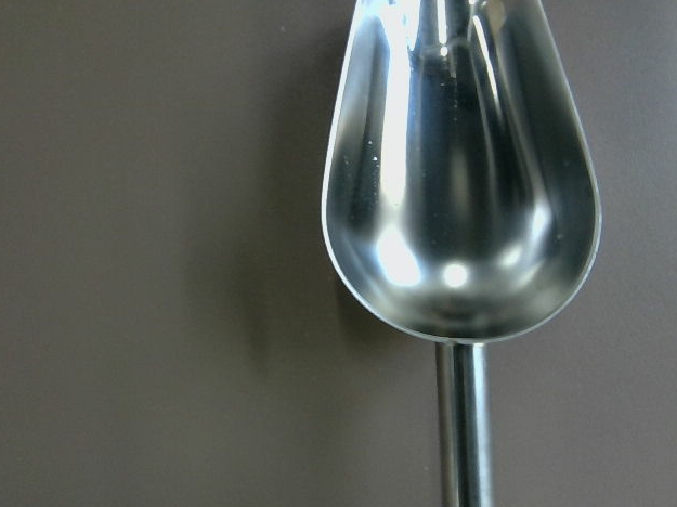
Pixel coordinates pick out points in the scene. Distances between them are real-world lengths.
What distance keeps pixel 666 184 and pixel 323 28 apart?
0.523 feet

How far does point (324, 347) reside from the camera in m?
0.22

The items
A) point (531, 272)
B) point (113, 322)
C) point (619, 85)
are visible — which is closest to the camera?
point (531, 272)

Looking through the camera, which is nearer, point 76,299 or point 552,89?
point 552,89

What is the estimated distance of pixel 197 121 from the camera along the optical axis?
22.4 centimetres

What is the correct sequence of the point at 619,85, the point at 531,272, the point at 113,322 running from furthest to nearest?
the point at 113,322 > the point at 619,85 > the point at 531,272

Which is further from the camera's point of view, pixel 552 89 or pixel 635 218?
pixel 635 218

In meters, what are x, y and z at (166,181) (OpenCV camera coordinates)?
(-0.078, -0.033, 0.226)

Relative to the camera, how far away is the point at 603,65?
0.686 ft

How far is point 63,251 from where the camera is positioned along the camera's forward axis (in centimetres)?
23.0

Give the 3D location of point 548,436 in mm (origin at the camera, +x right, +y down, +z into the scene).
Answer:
(90, 78, 214)

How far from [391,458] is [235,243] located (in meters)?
0.12

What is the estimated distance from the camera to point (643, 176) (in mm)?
209

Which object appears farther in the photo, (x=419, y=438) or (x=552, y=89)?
(x=419, y=438)

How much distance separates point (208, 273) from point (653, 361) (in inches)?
7.66

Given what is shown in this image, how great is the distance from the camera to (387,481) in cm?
22.0

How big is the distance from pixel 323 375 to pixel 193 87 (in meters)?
0.14

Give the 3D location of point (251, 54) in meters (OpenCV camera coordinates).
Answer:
(-0.038, -0.088, 0.221)

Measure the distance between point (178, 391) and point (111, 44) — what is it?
160 millimetres

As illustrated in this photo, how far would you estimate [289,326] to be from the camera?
22.2 centimetres

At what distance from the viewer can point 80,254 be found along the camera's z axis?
0.754ft

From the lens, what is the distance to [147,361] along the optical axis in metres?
0.23

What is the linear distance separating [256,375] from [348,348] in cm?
4.3
